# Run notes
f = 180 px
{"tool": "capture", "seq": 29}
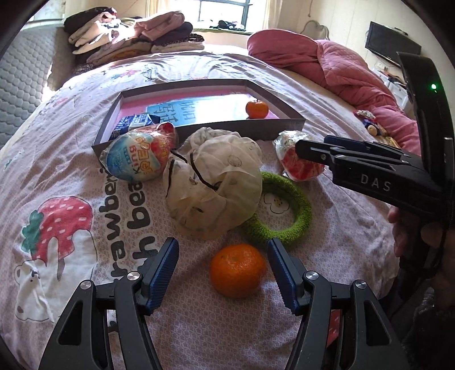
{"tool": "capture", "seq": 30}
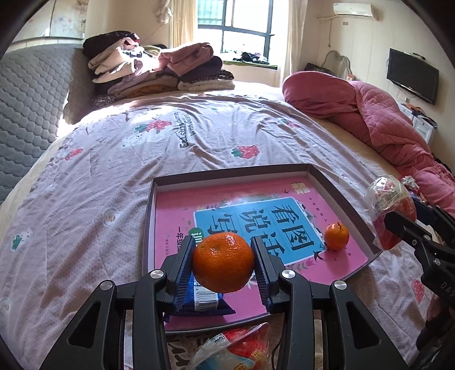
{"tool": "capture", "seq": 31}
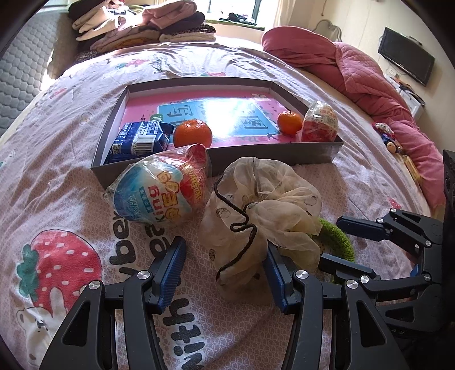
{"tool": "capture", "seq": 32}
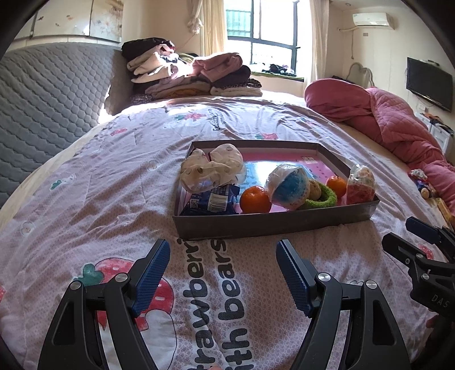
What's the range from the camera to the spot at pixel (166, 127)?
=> 500 millimeters.
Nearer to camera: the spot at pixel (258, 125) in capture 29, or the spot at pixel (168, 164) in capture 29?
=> The spot at pixel (168, 164) in capture 29.
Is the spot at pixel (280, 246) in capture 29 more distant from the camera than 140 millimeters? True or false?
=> False.
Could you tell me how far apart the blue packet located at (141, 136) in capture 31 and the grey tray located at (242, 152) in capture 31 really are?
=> 100 millimeters.
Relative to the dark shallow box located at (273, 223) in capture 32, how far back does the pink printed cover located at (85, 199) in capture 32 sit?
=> 46 millimeters.
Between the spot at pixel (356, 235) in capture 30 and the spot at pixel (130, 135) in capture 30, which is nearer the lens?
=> The spot at pixel (356, 235) in capture 30.
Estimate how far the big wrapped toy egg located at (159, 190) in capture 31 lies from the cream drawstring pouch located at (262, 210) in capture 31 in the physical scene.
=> 63 millimeters.
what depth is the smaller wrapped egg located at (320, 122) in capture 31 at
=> 184 millimeters.
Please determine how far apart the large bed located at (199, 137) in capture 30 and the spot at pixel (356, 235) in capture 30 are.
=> 406 millimeters.
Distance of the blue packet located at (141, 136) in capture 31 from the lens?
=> 155 millimeters.
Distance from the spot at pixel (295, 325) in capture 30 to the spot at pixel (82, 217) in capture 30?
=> 314 millimeters.
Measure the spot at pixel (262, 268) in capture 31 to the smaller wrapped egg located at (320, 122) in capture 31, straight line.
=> 186 millimeters.
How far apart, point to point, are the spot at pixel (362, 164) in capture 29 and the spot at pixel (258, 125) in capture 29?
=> 159 millimeters.
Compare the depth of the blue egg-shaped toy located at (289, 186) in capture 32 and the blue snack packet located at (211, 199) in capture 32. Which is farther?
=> The blue snack packet.
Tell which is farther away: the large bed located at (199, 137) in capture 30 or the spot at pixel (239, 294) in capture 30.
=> The large bed located at (199, 137) in capture 30.
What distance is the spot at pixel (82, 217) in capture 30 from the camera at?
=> 219 millimeters.
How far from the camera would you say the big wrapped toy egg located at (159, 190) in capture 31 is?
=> 100 millimeters.
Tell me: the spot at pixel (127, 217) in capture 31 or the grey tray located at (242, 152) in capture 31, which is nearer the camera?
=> The spot at pixel (127, 217) in capture 31.
